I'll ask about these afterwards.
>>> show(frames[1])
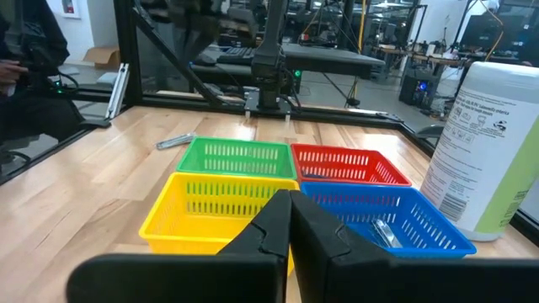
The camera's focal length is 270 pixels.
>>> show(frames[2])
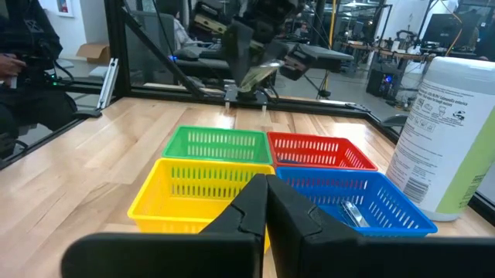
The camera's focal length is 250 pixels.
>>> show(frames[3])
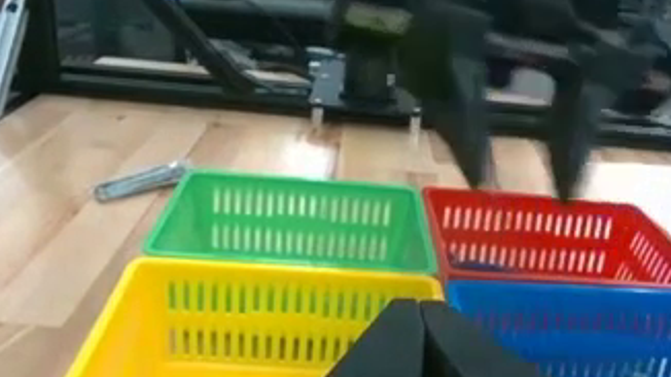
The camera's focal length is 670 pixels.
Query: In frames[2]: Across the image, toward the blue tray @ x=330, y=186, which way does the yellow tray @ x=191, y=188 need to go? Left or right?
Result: right
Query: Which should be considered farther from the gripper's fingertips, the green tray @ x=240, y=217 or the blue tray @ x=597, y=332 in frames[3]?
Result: the green tray
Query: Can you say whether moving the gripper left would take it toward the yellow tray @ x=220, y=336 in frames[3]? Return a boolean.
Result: true
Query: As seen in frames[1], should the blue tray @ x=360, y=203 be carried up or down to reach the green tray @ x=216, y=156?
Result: up
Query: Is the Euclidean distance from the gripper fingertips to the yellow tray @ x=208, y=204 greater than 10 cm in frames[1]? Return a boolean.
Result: true
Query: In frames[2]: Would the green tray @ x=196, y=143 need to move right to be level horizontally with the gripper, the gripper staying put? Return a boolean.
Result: true
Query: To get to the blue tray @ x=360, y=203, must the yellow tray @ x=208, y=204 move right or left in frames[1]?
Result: right
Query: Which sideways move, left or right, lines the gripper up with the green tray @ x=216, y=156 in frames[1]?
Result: left
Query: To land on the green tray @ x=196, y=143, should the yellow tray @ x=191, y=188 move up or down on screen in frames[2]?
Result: up
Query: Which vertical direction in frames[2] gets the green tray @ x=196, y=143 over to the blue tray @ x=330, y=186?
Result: down
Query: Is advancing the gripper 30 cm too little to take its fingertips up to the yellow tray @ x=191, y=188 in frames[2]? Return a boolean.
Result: false
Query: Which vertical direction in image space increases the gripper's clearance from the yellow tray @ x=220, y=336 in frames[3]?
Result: up
